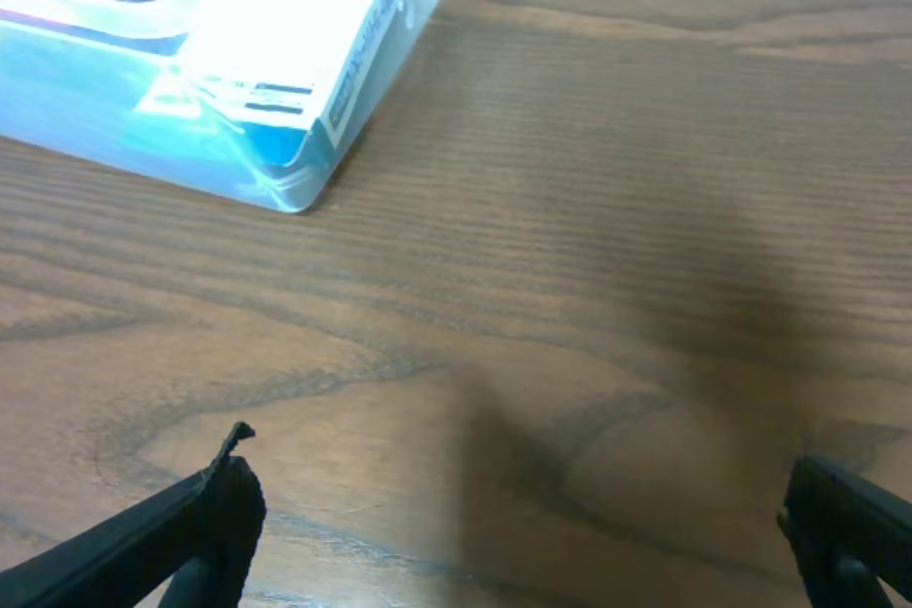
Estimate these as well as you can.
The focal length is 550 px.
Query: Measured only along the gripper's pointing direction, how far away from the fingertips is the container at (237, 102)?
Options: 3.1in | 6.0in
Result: 6.0in
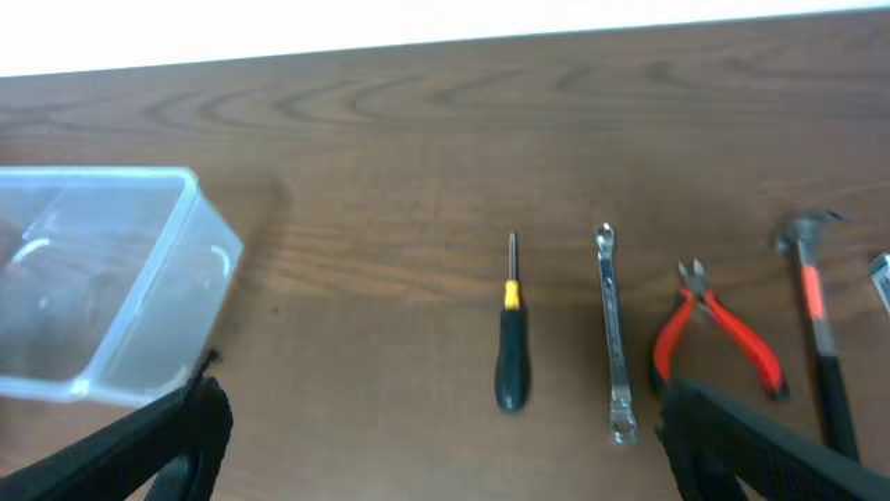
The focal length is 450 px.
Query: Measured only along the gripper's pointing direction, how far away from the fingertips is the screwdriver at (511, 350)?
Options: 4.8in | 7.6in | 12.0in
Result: 7.6in
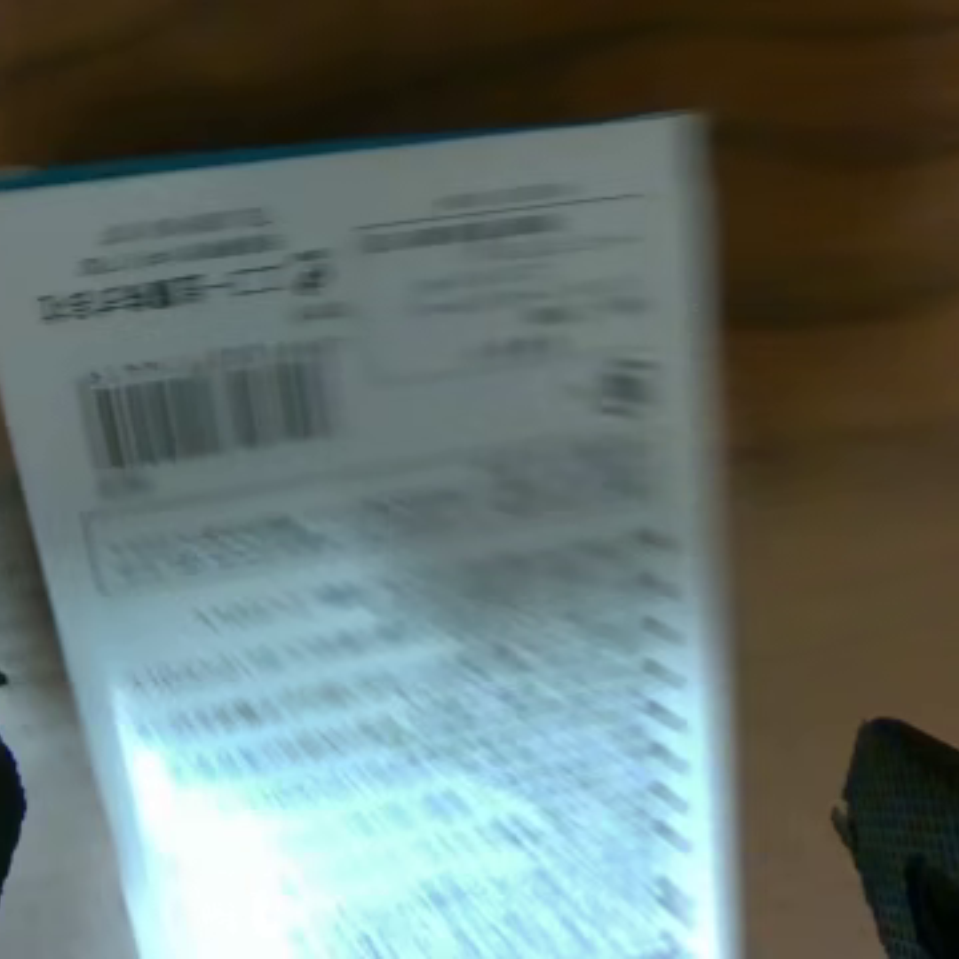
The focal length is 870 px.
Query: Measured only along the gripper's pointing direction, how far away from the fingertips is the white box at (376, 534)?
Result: 0.5in
